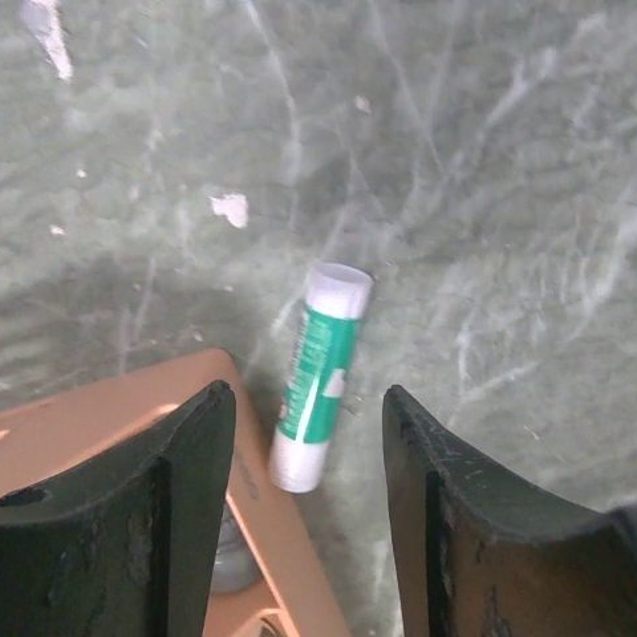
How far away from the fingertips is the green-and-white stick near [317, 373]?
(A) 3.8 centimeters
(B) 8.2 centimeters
A
